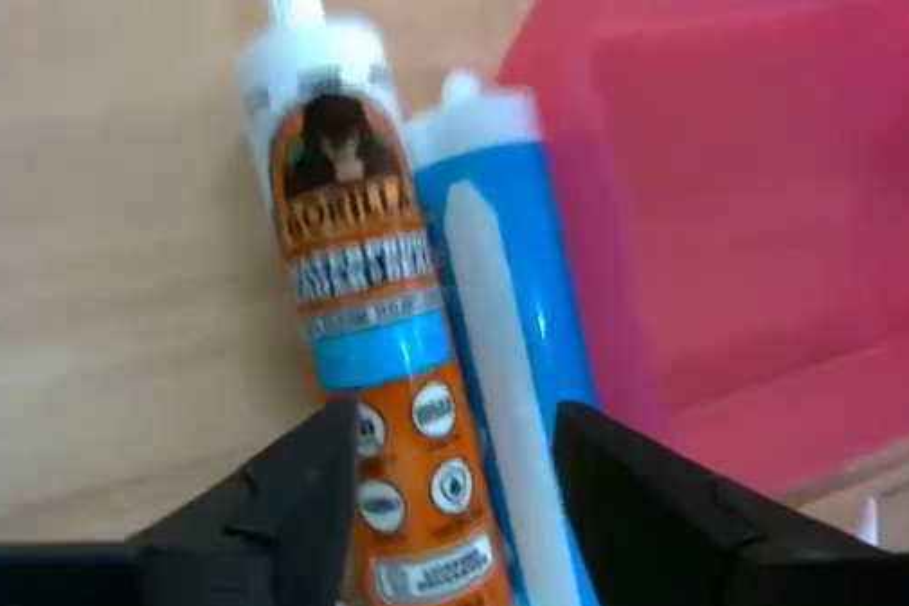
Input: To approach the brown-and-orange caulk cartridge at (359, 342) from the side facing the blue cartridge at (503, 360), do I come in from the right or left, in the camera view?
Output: right
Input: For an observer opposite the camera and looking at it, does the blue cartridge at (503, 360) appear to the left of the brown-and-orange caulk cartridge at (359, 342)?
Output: yes
